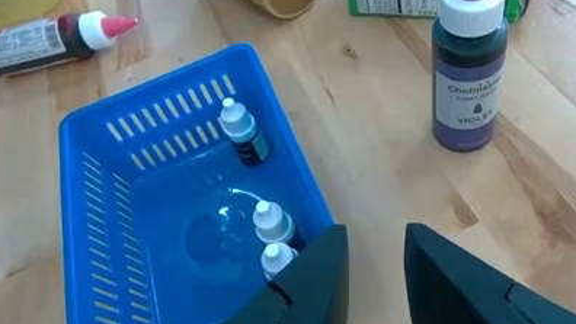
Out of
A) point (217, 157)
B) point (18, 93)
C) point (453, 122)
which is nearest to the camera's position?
point (453, 122)

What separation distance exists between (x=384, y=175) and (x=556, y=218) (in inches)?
3.62

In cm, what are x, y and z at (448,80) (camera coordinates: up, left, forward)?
(3.9, -7.7, 22.1)

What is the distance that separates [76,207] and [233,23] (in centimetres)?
20.2

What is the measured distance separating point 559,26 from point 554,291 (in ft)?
0.600

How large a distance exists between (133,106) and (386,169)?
146 mm

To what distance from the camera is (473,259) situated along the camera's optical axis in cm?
8.2

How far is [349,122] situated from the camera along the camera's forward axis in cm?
29.3

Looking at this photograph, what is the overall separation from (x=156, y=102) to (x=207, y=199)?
2.45 inches

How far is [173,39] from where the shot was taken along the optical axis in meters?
0.388

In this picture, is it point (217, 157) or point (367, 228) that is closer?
point (367, 228)

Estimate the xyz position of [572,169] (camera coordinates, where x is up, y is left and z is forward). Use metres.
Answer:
(-0.004, -0.151, 0.236)

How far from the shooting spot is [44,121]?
36.7cm

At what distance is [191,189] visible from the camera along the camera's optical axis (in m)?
0.292

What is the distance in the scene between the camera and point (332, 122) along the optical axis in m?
0.297

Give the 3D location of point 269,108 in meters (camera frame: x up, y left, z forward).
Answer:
(0.027, 0.008, 0.242)

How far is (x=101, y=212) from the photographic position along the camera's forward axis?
0.255 meters

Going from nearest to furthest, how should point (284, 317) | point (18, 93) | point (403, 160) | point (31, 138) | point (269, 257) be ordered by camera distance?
1. point (284, 317)
2. point (269, 257)
3. point (403, 160)
4. point (31, 138)
5. point (18, 93)

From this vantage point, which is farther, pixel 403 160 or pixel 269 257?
pixel 403 160

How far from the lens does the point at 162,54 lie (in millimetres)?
380

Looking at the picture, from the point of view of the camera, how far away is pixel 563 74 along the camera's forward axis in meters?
0.272

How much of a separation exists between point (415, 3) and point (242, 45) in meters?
0.132
